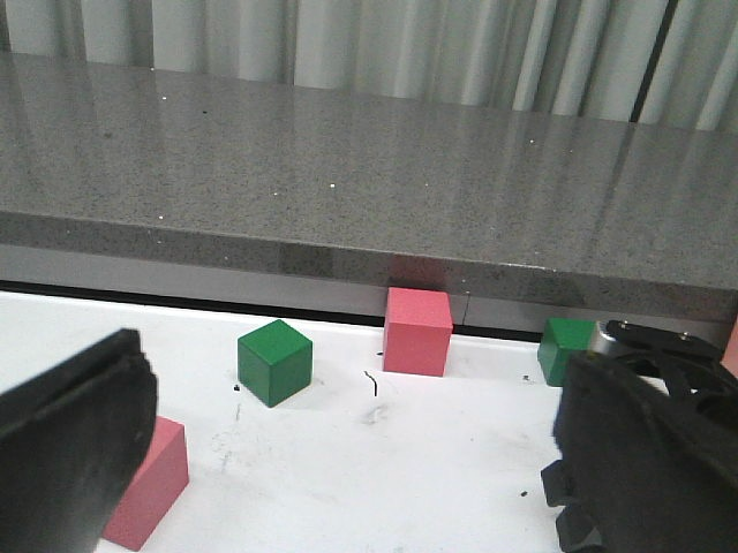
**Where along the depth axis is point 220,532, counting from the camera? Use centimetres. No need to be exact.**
Roughly 39 centimetres.

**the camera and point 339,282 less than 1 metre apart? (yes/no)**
yes

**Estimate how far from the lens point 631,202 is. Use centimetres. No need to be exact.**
Maybe 74 centimetres.

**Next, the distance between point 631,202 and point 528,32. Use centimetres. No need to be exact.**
About 48 centimetres.

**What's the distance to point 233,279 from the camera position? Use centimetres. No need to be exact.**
Maybe 59 centimetres.

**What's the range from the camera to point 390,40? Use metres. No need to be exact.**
Close to 1.08 metres.

